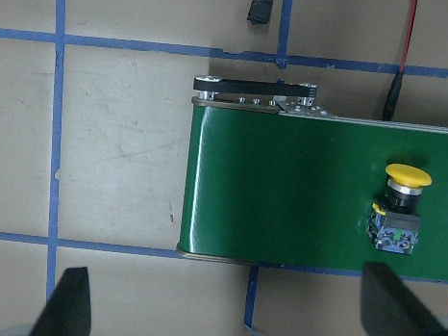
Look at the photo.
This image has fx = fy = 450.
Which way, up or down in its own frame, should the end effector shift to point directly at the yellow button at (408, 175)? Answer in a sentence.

Shift down.

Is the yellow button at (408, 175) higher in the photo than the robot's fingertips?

Yes.

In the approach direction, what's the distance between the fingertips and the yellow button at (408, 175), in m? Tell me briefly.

Around 0.244m forward.

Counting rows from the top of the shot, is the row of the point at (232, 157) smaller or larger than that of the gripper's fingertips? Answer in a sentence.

The row number is smaller for the point at (232, 157).

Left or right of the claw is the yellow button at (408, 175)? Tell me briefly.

Right, as far as I can tell.

